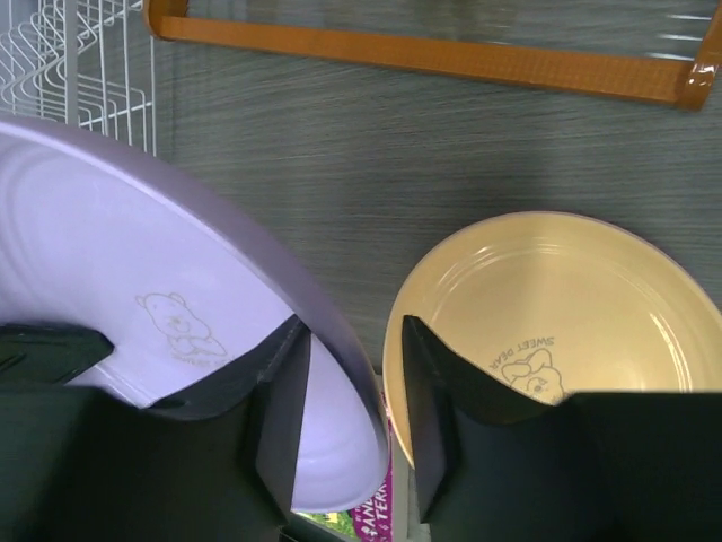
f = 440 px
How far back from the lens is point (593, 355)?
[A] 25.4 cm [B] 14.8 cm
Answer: [A] 25.4 cm
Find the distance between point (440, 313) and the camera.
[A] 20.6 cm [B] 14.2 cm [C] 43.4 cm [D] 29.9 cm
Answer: [D] 29.9 cm
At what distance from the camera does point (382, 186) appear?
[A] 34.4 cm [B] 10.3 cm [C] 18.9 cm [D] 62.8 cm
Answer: [A] 34.4 cm
